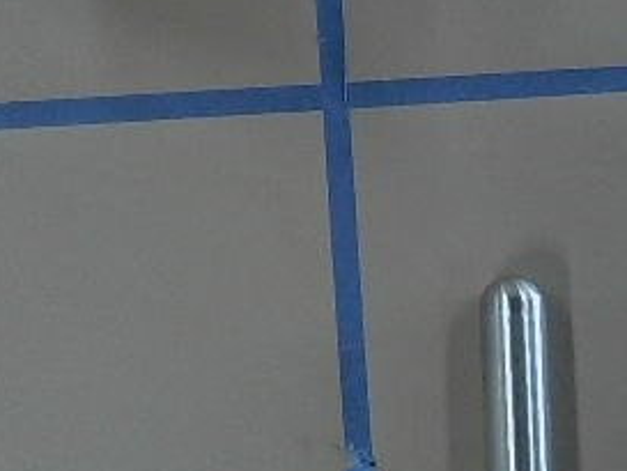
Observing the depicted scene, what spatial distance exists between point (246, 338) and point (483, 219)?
9.8 cm

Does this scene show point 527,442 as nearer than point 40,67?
Yes

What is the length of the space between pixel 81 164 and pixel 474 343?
0.16 m

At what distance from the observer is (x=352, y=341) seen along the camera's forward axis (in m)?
0.40

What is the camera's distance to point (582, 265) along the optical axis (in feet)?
1.28

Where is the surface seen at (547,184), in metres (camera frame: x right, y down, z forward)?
(0.087, -0.019, 0.392)

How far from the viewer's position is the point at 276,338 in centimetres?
39.9

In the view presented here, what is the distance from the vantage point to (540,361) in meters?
0.38

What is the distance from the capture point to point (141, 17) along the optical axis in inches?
15.81

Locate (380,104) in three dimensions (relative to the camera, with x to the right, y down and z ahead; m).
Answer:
(0.025, -0.049, 0.396)

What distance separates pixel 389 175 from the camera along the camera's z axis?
396mm

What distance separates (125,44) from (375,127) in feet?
0.32

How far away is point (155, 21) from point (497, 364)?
0.582ft

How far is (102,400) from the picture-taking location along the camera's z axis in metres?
0.40

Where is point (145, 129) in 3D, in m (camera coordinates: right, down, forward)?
(-0.061, -0.039, 0.402)

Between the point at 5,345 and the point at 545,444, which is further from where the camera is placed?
the point at 5,345

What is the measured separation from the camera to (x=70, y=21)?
403 mm

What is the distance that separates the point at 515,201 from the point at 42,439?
0.639 feet

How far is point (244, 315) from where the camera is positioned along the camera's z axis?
40.0 cm

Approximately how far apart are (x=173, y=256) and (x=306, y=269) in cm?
4.9
